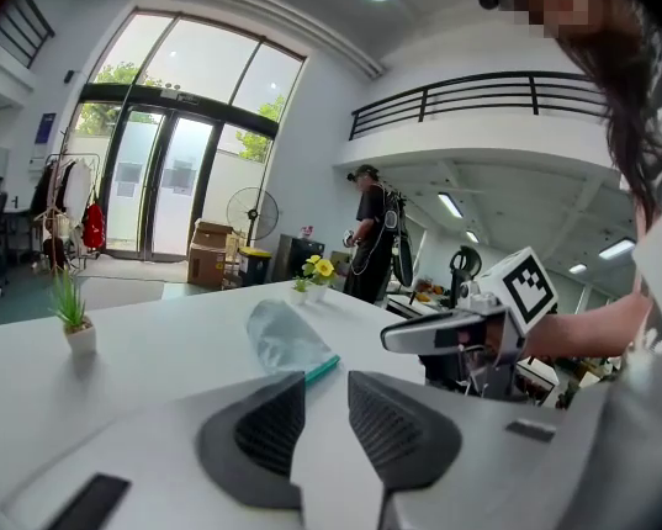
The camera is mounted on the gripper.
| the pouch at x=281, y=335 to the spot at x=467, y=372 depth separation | 0.15 m |
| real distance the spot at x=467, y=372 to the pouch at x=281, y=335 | 0.29 m |
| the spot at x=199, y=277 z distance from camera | 2.13 m |
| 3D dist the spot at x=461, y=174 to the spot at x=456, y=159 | 0.45 m |
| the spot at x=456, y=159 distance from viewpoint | 2.24 m |
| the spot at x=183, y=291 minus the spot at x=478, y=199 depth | -1.26 m |
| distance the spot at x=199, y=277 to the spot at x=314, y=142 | 2.99 m |
